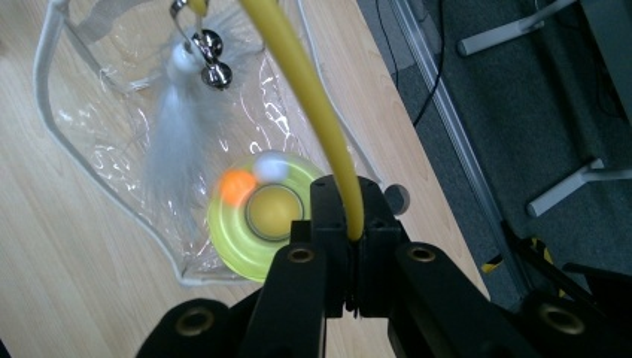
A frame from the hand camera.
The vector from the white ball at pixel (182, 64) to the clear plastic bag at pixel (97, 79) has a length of 4 inches.
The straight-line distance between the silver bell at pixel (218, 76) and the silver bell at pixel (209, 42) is 2 inches.
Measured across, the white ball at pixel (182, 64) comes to 2 inches.
